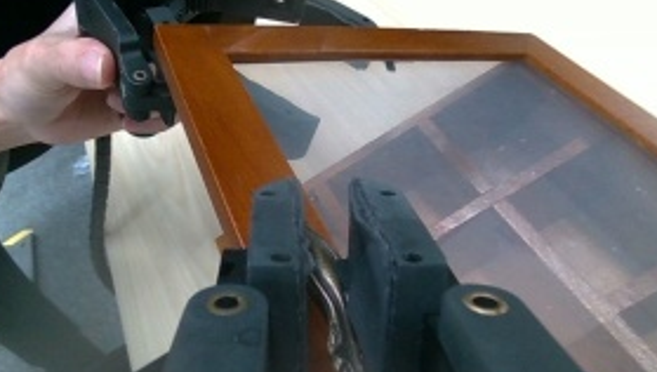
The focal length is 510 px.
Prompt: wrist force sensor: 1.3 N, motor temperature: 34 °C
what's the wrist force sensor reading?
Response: the wrist force sensor reads 1.3 N.

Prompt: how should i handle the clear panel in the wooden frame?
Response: gently, don't press on it

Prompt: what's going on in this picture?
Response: a gripper's dark jaws are around a metal handle on a wooden box with a clear lid and divided compartments, while a hand holds another gripper at the far corner.

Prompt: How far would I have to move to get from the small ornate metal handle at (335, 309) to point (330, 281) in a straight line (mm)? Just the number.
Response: 8

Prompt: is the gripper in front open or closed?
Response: partly open

